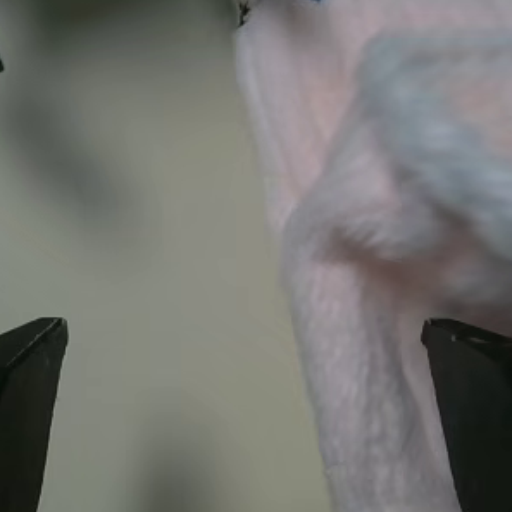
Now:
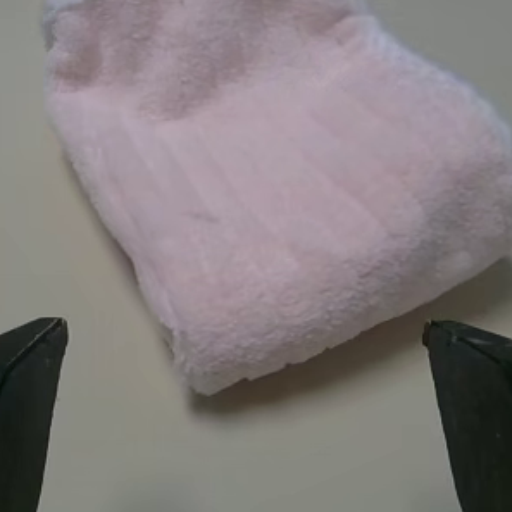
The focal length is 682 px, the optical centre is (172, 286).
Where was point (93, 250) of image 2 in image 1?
out of view
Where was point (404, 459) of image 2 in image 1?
out of view
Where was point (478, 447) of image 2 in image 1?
on the gripper
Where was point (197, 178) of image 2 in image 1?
out of view
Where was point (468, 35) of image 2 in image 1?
out of view
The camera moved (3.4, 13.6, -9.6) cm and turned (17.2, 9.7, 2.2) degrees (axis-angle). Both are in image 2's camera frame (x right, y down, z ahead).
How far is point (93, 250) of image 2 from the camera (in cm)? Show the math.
Match in image 1: out of view, so can't triangulate
Depth ~ 23.6 cm
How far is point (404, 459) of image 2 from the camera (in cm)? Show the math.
Match in image 1: out of view, so can't triangulate
Depth ~ 19.0 cm
